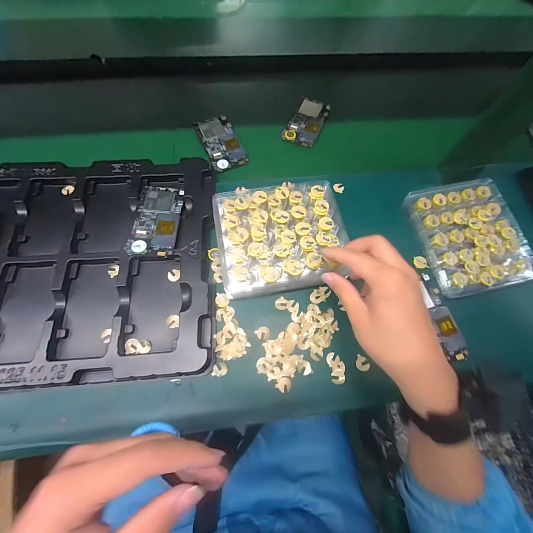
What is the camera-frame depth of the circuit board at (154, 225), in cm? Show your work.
Edge pixels: (158, 186), (145, 255)
Actual size across the view ≈ 10.5 cm
Size in the image = √((158 - 145)² + (255 - 186)²) = 70 px
Focal length ≈ 260 px
Depth = focal length × actual size / size in the image = 260 × 10.5 / 70 = 39.0 cm
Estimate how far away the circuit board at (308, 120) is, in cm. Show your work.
Edge pixels: (316, 100), (295, 144)
Actual size across the view ≈ 9.5 cm
Size in the image = √((316 - 295)² + (144 - 100)²) = 49 px
Depth = focal length × actual size / size in the image = 260 × 9.5 / 49 = 50.4 cm
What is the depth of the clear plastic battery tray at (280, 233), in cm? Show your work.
Edge pixels: (217, 247), (345, 228)
Actual size across the view ≈ 18.3 cm
Size in the image = √((345 - 217)² + (247 - 228)²) = 129 px
Depth = focal length × actual size / size in the image = 260 × 18.3 / 129 = 36.9 cm
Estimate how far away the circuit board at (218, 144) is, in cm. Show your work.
Edge pixels: (209, 119), (233, 168)
Actual size across the view ≈ 10.2 cm
Size in the image = √((233 - 209)² + (168 - 119)²) = 55 px
Depth = focal length × actual size / size in the image = 260 × 10.2 / 55 = 48.2 cm
